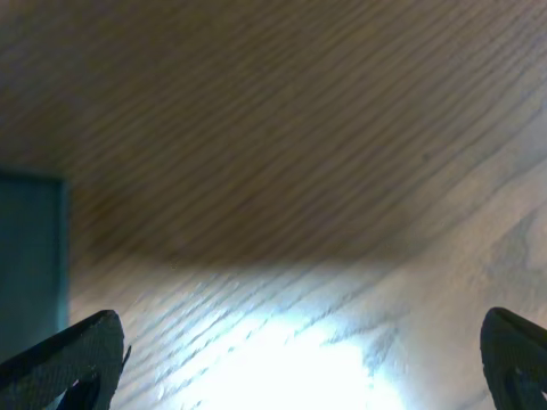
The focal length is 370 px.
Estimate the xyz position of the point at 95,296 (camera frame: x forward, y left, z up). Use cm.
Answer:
(14.3, 6.7, -3.5)

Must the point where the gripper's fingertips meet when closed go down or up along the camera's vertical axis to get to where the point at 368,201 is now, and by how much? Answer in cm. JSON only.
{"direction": "up", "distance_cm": 3.6}

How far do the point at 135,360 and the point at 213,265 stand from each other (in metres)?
0.046

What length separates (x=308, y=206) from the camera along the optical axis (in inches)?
5.80

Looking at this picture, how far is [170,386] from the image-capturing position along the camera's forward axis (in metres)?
0.145

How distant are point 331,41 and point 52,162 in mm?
116

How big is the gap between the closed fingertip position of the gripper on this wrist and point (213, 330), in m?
0.061

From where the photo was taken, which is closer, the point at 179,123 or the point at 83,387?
the point at 83,387

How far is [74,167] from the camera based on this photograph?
142 mm

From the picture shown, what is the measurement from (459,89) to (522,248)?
7.4 cm

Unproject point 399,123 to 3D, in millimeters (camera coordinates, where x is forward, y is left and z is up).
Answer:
(149, -52, 34)

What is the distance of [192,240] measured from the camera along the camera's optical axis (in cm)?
14.5

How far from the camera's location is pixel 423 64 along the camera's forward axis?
150 mm

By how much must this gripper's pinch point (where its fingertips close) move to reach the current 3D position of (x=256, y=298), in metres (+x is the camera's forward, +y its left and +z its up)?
(0.052, 0.012, -0.003)

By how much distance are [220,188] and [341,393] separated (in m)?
0.096

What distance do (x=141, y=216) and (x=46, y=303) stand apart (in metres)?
0.047

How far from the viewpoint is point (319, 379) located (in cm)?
14.8

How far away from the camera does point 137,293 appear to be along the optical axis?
144 millimetres

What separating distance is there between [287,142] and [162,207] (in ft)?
0.179

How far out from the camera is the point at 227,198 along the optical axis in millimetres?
146

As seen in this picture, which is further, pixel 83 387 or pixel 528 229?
pixel 528 229

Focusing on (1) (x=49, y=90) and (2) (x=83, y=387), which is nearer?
(2) (x=83, y=387)

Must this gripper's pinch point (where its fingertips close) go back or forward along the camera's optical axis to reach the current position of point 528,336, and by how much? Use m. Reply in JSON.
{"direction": "back", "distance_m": 0.024}

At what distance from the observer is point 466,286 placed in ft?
0.497

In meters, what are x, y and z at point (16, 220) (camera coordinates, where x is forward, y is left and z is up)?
(0.141, 0.094, -0.006)
